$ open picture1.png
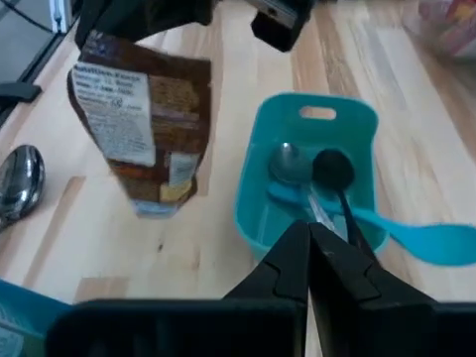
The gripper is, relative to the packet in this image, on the right.
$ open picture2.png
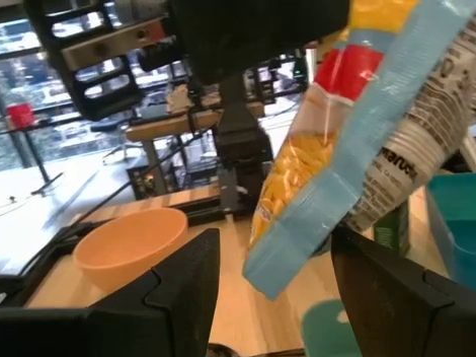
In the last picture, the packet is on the right.
